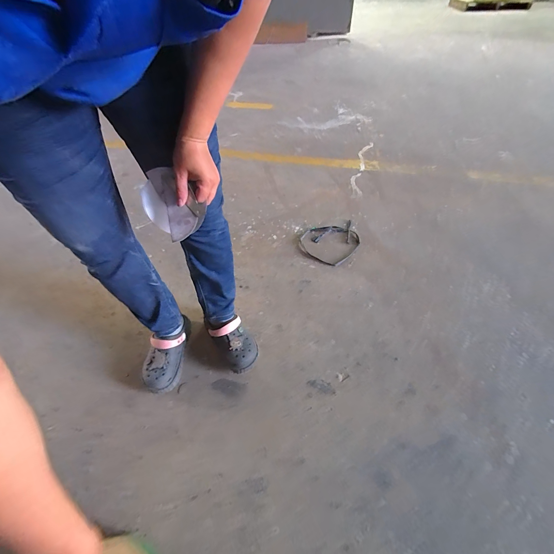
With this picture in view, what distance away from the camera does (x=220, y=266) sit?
0.690 meters

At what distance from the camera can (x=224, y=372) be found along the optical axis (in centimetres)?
80.5

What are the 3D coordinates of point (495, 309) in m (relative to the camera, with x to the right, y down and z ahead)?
(0.762, 0.115, 0.935)

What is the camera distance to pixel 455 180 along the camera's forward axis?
1432 mm

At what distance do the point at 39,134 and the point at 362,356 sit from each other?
89.3 centimetres

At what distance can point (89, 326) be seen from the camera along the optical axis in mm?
916

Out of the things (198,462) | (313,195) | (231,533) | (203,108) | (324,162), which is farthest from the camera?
(324,162)

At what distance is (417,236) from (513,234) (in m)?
0.506

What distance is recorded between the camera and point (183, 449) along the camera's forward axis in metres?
0.698

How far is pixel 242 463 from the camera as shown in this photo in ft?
2.193

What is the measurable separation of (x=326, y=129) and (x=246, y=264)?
4.658 feet

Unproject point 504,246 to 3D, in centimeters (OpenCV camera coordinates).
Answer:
(100.8, -13.4, 118.7)

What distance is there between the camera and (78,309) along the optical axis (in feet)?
3.114

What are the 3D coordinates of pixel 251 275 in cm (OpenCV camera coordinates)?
(-10.2, -0.5, 106.6)

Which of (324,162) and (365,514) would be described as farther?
(324,162)

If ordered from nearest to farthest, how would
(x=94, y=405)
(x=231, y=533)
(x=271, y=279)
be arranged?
1. (x=231, y=533)
2. (x=94, y=405)
3. (x=271, y=279)

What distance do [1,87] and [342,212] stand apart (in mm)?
1243

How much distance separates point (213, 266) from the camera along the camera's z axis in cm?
68.4

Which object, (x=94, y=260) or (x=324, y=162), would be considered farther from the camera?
(x=324, y=162)

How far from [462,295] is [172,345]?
101.5 centimetres

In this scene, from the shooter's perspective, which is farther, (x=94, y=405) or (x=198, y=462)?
(x=94, y=405)

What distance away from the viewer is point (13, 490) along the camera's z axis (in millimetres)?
259

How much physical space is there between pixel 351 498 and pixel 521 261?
113.6 cm
